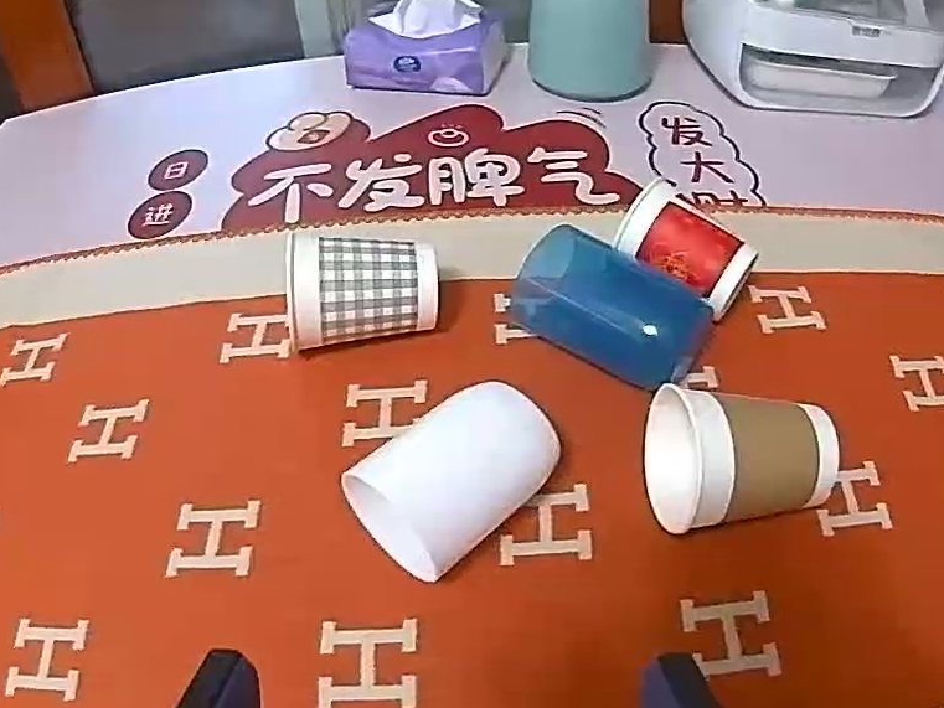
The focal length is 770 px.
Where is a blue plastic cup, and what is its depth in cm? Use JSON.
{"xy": [586, 295], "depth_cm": 42.2}
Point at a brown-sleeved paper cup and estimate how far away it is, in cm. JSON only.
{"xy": [723, 458], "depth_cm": 34.0}
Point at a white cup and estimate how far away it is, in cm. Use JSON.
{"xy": [475, 458], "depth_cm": 35.9}
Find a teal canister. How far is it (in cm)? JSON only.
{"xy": [586, 10], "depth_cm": 57.7}
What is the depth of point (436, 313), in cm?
45.0
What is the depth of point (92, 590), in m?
0.384
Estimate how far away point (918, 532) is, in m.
0.377
